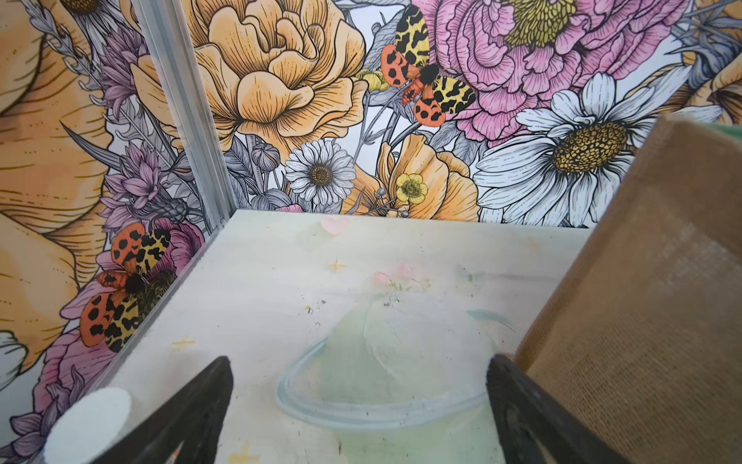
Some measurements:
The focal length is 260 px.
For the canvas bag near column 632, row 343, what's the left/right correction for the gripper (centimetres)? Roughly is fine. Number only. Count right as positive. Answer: 13
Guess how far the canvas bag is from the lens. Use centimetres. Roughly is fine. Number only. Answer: 13
